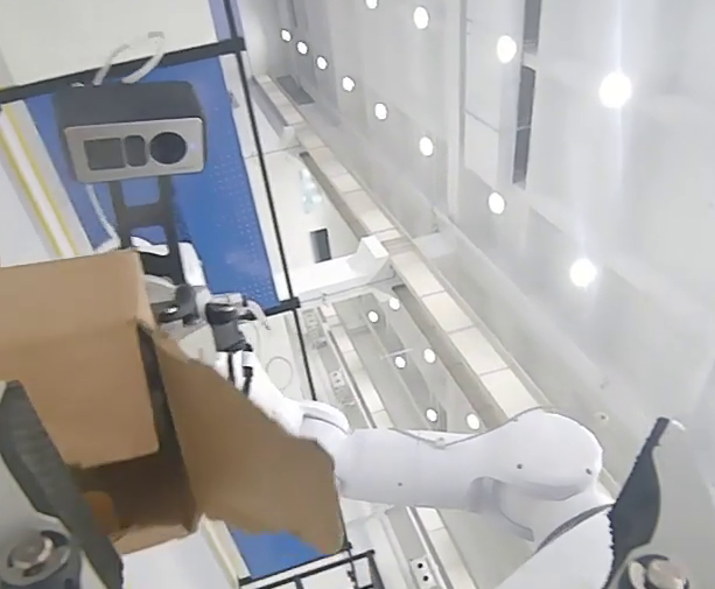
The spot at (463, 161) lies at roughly 635.3 cm from the camera.
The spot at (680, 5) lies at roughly 401.6 cm from the camera.
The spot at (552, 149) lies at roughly 527.5 cm from the camera.
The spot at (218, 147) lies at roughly 310.7 cm from the camera.
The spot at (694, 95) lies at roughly 405.2 cm from the camera.
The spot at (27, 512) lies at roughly 7.9 cm from the camera.
